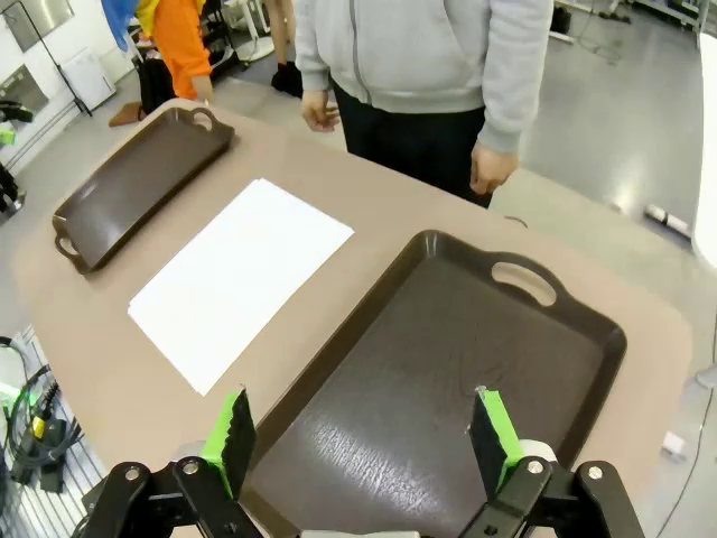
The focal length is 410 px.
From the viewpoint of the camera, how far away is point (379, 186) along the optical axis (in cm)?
59.3

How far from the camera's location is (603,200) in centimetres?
157.4

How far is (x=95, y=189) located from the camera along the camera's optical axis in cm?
74.7

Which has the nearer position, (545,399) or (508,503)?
(508,503)

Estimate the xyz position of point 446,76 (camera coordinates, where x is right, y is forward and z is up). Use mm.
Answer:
(138, 579, 325)

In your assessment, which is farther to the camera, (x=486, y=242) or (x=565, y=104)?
(x=565, y=104)

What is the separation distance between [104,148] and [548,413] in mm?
3485

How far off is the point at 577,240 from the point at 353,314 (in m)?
1.38

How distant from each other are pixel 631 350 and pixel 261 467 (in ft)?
1.45

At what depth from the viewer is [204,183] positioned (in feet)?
2.22

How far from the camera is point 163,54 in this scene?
177.3 centimetres

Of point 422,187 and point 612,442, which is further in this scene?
point 422,187

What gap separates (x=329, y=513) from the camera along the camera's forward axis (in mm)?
362

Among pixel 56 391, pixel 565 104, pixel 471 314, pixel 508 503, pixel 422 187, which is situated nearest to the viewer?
pixel 508 503

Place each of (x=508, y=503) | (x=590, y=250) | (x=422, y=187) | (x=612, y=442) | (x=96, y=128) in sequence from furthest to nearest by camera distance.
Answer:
(x=96, y=128) → (x=590, y=250) → (x=422, y=187) → (x=612, y=442) → (x=508, y=503)

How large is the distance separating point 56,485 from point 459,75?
1.02 meters

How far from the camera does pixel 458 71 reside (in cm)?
56.5

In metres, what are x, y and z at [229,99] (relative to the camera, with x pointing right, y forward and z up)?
(-0.926, 2.569, 1.286)

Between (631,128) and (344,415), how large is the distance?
90.87 inches

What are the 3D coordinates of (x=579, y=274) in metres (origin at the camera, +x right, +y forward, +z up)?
(0.277, 0.460, 0.009)

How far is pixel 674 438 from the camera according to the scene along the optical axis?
3.087 feet

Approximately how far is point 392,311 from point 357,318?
45 mm

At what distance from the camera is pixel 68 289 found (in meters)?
0.61
